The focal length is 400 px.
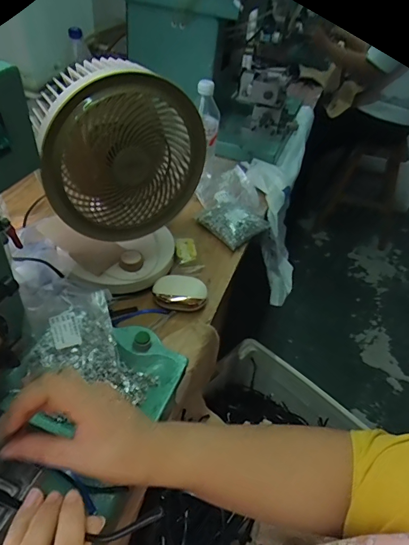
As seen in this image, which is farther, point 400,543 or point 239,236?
point 239,236

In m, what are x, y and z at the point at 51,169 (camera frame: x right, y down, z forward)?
(-0.180, -0.121, 0.470)

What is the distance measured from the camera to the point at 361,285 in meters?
1.922

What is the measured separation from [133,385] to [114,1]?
3.399 feet

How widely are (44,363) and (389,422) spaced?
4.354 ft

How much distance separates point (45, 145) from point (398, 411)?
4.819ft

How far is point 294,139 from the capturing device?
3.845ft

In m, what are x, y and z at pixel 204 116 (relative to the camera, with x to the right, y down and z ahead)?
(-0.001, -0.329, 0.843)

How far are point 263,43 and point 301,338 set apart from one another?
104.9cm

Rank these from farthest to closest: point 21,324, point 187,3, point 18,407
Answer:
point 187,3 > point 21,324 > point 18,407

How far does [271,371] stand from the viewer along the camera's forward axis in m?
1.170

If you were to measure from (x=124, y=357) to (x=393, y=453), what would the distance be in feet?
1.032

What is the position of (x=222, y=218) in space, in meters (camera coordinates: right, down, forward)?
(0.035, -0.105, 0.780)

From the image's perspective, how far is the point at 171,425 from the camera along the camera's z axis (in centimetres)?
32.6

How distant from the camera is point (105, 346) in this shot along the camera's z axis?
0.493 m

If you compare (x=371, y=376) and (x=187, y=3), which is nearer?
(x=187, y=3)

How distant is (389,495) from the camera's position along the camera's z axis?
30.1 centimetres

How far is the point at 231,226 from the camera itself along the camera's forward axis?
765 millimetres

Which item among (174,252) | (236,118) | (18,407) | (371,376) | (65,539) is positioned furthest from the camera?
(371,376)

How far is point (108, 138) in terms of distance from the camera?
1.608 ft

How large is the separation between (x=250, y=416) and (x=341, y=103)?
123.1 centimetres

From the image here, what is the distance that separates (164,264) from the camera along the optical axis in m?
0.674

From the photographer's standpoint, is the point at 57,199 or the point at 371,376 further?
the point at 371,376
